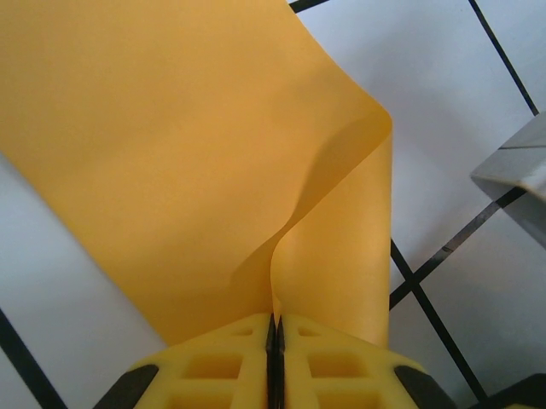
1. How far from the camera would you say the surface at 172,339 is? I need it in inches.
about 3.4 inches
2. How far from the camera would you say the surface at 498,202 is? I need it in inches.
about 5.2 inches
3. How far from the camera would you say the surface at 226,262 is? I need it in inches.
about 3.7 inches
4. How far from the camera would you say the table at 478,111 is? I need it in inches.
about 5.3 inches
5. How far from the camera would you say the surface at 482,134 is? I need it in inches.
about 5.3 inches
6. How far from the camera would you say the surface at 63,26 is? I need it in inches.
about 3.5 inches
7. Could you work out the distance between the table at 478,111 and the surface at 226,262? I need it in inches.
about 4.6 inches
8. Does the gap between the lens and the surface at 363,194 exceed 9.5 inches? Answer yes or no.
no
